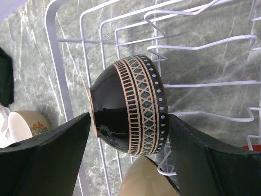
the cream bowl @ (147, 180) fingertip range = 3.0 in
